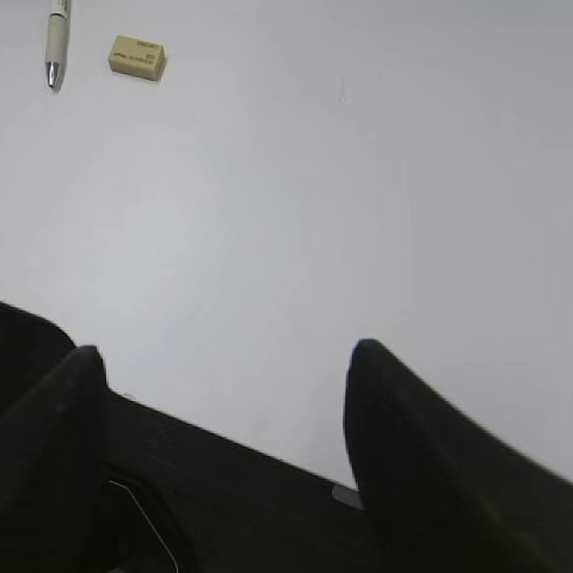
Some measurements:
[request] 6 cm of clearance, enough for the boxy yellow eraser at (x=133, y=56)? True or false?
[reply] True.
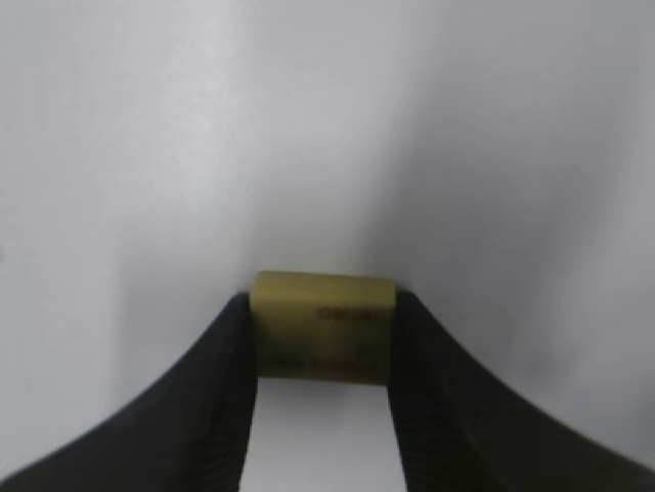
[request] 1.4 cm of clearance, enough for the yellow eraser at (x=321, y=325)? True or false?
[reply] False.
